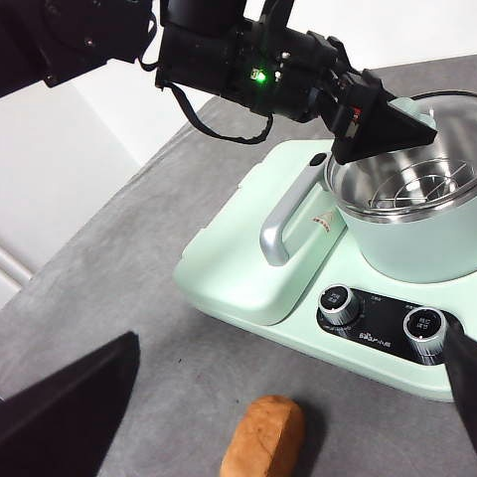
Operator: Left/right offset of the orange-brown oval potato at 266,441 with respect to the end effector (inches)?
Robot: Estimate: 0.8 inches to the left.
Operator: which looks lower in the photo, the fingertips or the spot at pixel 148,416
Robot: The spot at pixel 148,416 is lower in the photo.
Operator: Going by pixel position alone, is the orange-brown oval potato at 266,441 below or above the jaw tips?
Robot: In the image, the orange-brown oval potato at 266,441 is below the jaw tips.
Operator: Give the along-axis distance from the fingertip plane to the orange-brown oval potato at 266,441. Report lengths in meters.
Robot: The orange-brown oval potato at 266,441 is 0.181 meters ahead.
